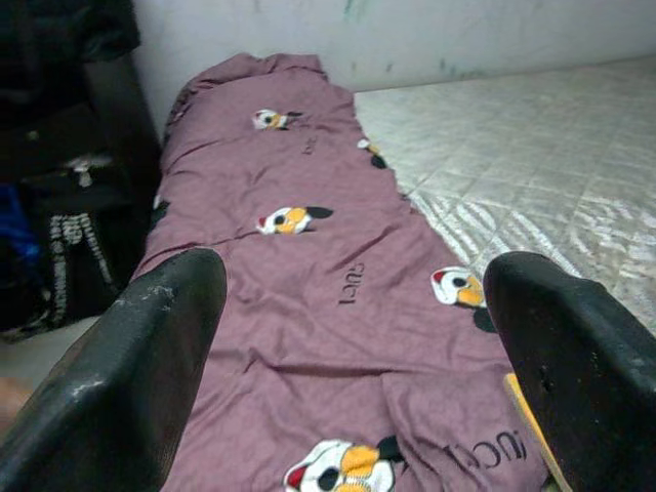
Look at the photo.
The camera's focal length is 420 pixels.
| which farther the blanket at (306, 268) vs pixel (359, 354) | the blanket at (306, 268) |
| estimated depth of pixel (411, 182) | 33 inches |
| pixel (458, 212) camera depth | 29 inches |
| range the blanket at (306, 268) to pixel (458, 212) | 12 inches |
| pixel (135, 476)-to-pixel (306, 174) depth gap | 31 inches |
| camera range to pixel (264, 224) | 28 inches |
